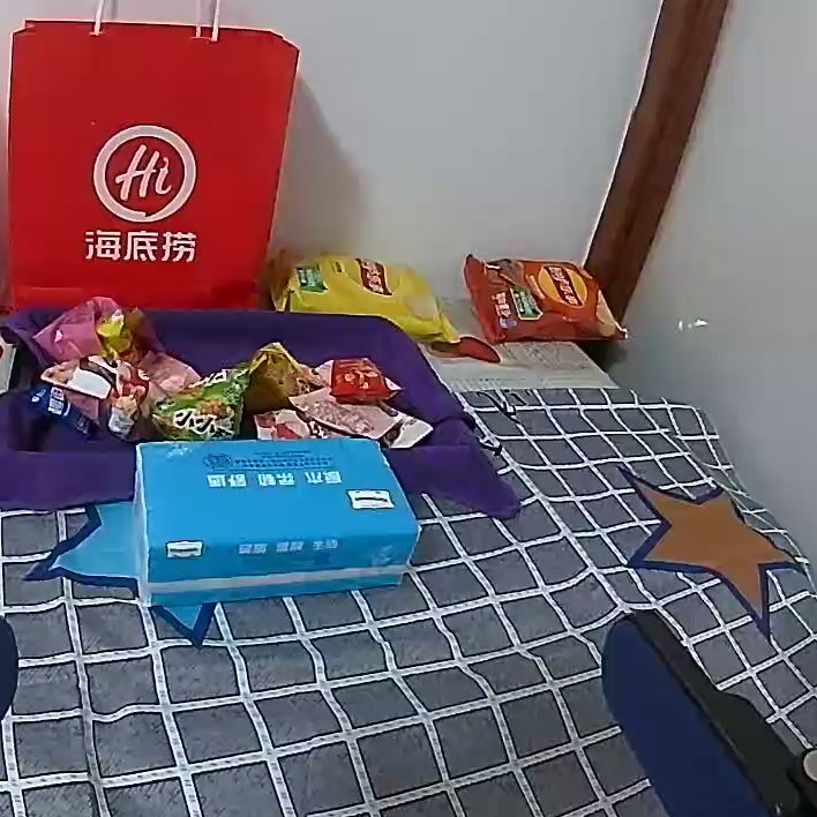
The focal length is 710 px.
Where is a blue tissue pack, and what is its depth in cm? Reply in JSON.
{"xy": [229, 516], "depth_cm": 38.2}
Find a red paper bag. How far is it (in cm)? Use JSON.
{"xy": [145, 135], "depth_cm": 53.1}
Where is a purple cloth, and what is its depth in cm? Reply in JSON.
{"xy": [10, 464], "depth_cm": 41.6}
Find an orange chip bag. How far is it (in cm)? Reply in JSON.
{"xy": [524, 297], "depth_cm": 77.1}
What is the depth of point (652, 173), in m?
0.761
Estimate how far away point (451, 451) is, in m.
0.501
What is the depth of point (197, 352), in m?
0.611
